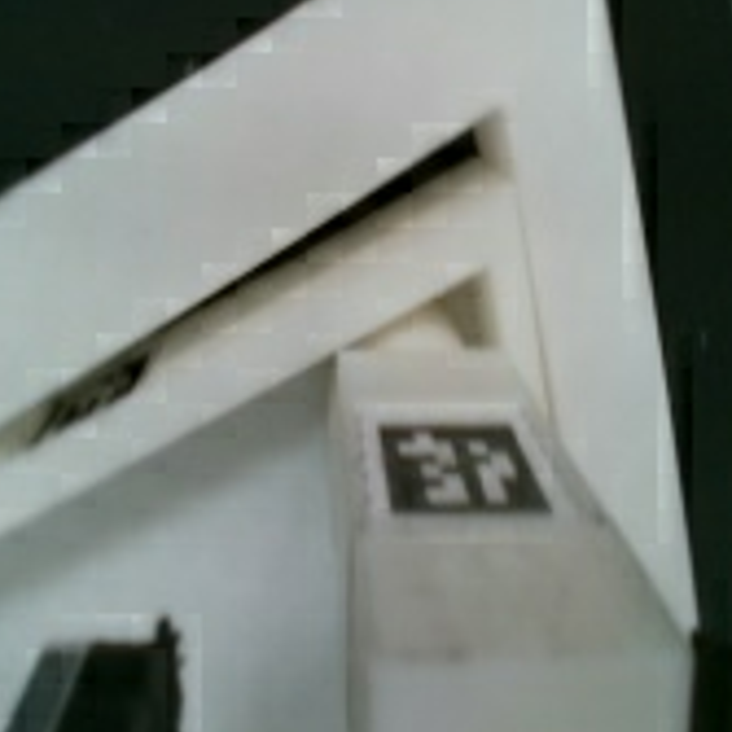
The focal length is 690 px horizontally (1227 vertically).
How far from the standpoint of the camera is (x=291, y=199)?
11.9 cm

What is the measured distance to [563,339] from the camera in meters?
0.127

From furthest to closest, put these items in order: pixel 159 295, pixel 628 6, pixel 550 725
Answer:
pixel 628 6
pixel 159 295
pixel 550 725

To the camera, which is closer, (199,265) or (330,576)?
(199,265)

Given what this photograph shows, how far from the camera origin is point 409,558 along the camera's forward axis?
0.264ft

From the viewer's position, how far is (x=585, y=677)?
0.069m

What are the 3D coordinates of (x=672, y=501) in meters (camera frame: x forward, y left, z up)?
(0.133, -0.059, -0.015)

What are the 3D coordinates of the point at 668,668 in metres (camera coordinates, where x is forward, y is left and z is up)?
(0.070, -0.030, -0.017)

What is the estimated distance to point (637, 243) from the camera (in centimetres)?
12.5

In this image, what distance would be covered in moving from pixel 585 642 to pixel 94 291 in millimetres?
87

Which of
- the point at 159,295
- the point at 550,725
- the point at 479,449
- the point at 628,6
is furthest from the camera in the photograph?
the point at 628,6

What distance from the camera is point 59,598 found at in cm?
15.5

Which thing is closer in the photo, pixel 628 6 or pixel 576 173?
pixel 576 173

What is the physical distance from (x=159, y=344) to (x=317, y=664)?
59mm

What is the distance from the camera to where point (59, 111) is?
0.142 metres

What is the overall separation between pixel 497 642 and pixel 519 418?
1.60 inches

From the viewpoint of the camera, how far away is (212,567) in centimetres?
15.7

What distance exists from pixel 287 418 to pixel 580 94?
0.239 ft

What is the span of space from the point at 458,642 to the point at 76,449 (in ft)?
0.263

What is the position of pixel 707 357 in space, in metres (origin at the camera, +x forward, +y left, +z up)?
(0.161, -0.080, 0.001)

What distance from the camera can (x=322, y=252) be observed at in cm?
12.9

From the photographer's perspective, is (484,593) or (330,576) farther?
(330,576)
